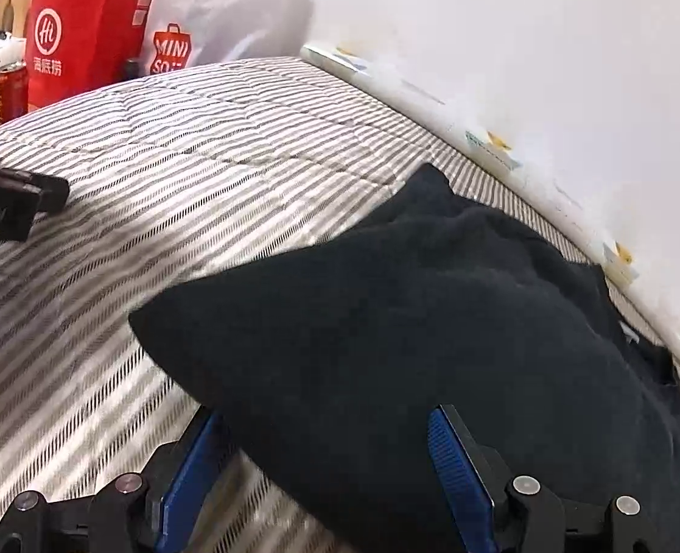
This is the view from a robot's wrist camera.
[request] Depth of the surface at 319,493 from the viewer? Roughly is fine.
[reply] 12 centimeters
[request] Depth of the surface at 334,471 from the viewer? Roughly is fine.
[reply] 12 centimeters
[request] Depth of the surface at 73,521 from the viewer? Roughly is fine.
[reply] 5 centimeters
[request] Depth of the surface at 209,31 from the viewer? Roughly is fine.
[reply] 45 centimeters
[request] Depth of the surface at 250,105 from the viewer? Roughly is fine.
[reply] 33 centimeters
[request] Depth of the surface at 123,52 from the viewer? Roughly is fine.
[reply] 47 centimeters
